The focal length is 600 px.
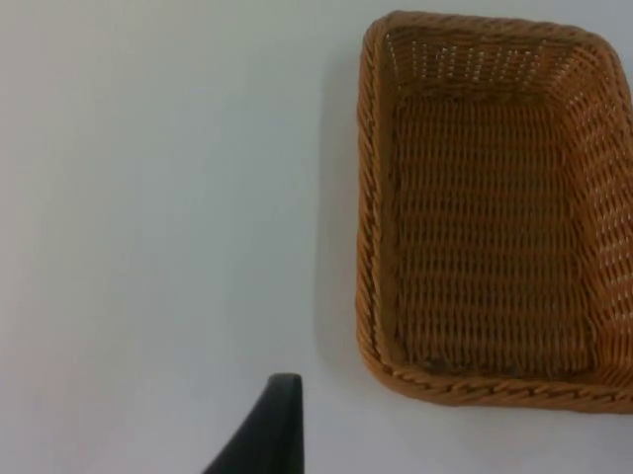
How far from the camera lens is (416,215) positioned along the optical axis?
1.451 ft

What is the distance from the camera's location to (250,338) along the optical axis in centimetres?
40.1

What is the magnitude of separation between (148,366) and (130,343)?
21mm

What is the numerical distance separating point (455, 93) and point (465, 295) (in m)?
0.177

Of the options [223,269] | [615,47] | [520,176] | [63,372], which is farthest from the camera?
[615,47]

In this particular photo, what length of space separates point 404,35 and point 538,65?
112mm

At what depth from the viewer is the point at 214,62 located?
0.512 metres

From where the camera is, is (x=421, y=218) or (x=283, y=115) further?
(x=283, y=115)

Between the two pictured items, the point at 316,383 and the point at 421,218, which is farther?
the point at 421,218

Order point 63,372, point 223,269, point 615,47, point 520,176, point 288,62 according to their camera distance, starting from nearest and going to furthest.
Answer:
point 63,372 → point 223,269 → point 520,176 → point 288,62 → point 615,47

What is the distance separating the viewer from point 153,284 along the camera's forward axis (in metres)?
0.414

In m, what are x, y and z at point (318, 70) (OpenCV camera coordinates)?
(-0.002, -0.151, 0.516)

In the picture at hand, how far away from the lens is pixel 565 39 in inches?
18.22

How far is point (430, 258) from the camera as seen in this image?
1.400ft

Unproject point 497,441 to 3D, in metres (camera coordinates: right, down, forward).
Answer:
(0.111, 0.122, 0.382)

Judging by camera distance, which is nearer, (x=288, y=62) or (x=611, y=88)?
(x=611, y=88)

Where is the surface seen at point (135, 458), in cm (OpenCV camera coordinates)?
(-11.0, 12.5, 36.2)

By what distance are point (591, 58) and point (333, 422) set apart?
0.332 m

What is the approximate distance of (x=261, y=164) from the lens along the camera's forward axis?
0.466 metres

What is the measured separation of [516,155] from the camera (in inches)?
18.68

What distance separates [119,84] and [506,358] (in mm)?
362

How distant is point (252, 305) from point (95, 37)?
279 millimetres

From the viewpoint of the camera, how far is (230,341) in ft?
1.310
